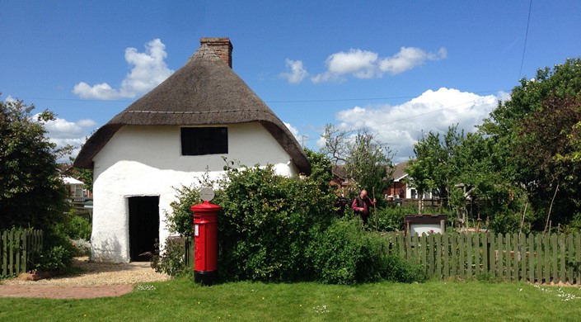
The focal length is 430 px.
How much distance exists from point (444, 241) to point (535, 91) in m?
30.1

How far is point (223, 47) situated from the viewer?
16219 mm

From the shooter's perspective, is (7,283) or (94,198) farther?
(94,198)

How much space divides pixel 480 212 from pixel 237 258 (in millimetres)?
16470

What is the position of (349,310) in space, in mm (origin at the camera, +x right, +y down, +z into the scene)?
(909, 2325, 6641)

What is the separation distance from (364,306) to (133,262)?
26.7 ft

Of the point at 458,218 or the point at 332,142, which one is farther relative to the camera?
the point at 332,142

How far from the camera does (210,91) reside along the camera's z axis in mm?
13289

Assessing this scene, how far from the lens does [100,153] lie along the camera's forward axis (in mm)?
12812

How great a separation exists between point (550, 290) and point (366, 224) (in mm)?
5173

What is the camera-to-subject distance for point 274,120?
1229cm

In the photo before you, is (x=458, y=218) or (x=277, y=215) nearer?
(x=277, y=215)

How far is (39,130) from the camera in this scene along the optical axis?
10445 mm

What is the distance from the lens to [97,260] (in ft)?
40.9

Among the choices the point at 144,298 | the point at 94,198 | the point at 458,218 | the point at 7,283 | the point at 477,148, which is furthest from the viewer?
the point at 477,148

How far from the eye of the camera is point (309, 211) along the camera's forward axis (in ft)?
29.4

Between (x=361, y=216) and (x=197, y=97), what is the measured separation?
239 inches

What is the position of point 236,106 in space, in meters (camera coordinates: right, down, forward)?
(-1.60, -1.59, 12.55)

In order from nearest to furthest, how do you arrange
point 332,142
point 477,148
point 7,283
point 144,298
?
point 144,298, point 7,283, point 477,148, point 332,142

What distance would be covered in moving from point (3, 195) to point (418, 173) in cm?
2225

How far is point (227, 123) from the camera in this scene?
485 inches

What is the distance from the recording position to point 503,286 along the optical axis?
809cm

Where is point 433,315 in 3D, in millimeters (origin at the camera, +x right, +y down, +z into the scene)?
(2125, 2303, 6367)
